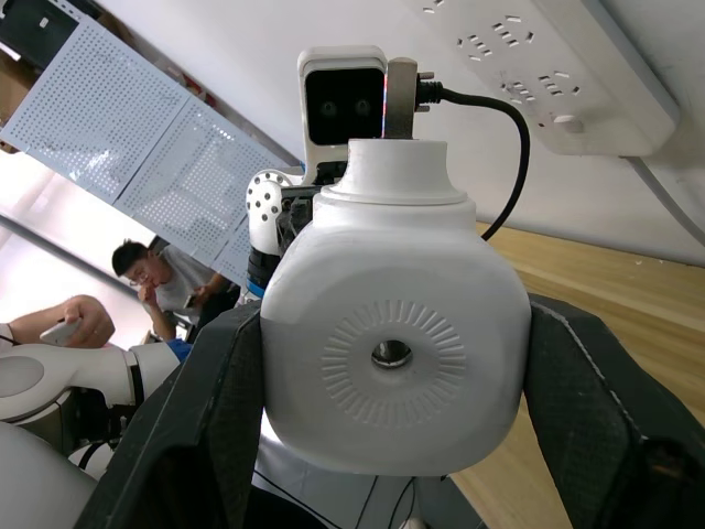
Is the surface at <351, 207> in excess of 5.8 inches from the lens? Write 1 for yes and 0 for no. 0
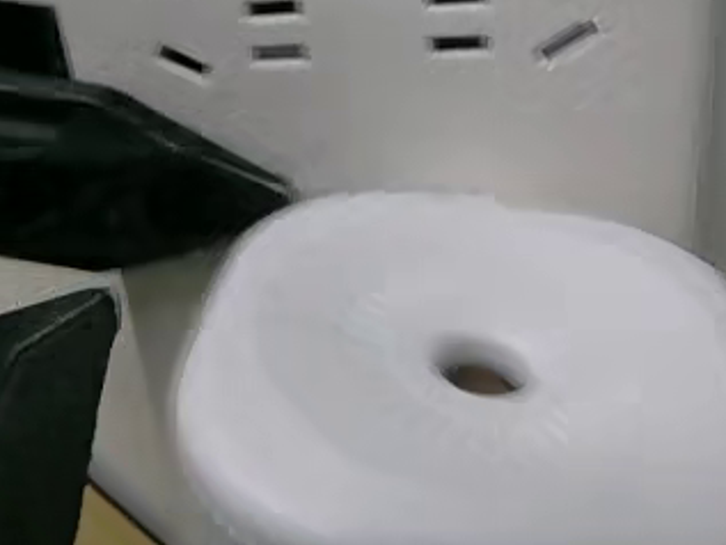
Is the surface at <90, 218> in excess of 8 inches from the lens? Write 1 for yes and 0 for no. 0
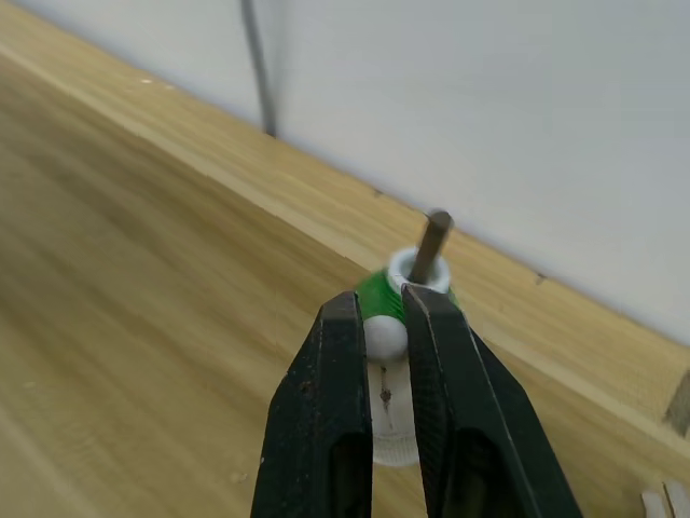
Is the surface at <78, 434> in excess of 10 inches from the lens? Write 1 for yes and 0 for no. 0
